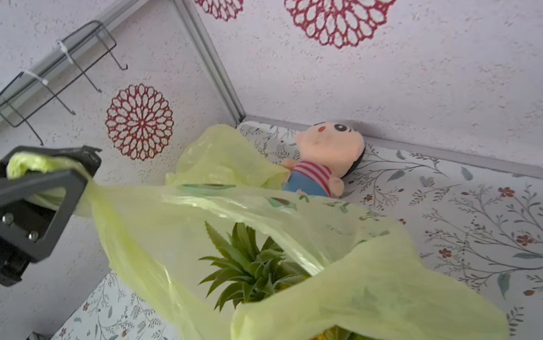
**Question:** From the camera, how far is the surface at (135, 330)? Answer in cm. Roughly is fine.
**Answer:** roughly 54 cm

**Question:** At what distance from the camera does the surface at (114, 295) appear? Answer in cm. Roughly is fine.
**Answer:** roughly 63 cm

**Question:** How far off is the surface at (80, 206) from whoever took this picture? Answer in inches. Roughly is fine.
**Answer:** roughly 9 in

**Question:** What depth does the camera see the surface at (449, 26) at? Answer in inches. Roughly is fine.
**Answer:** roughly 18 in

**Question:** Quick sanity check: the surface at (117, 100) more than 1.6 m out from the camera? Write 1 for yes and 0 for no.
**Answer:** 0

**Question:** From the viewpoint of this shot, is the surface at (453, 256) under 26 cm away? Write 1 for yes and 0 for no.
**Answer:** 0

